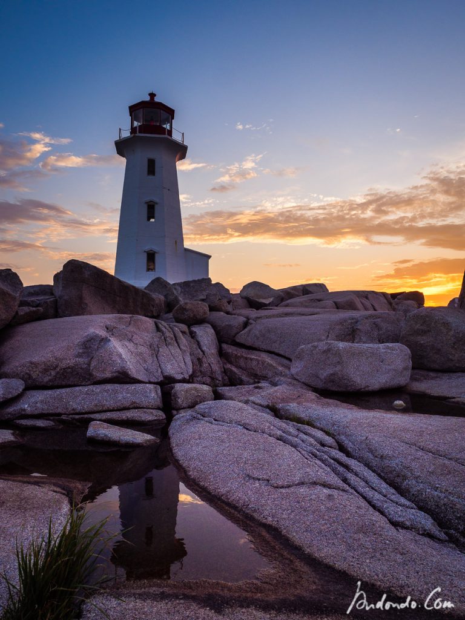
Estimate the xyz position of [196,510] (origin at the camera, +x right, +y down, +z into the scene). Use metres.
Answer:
(-0.52, 2.88, 6.14)

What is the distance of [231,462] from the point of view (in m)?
7.14

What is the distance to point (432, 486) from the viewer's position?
6203mm

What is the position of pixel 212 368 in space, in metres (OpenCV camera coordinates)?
(-0.74, 2.12, 15.52)

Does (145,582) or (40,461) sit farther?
(40,461)

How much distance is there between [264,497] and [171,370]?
760 centimetres

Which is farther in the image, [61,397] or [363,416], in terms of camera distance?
[61,397]

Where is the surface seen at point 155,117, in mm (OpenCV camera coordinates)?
(-6705, -16828, 37500)

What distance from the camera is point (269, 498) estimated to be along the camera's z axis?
604cm

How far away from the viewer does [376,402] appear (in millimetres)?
11875

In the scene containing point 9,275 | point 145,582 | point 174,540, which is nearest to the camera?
point 145,582

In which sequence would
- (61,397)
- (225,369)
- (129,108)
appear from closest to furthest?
1. (61,397)
2. (225,369)
3. (129,108)

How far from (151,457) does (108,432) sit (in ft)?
4.47

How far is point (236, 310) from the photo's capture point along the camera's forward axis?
67.8ft

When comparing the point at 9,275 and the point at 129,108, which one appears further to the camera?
the point at 129,108

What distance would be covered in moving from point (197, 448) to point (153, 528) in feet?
8.14

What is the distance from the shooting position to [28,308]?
14242 millimetres

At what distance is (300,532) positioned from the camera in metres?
5.27

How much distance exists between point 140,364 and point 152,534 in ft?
24.3

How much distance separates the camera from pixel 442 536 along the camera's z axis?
541 cm

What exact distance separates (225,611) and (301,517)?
1918mm

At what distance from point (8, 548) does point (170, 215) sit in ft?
110

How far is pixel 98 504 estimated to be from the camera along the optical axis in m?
6.36
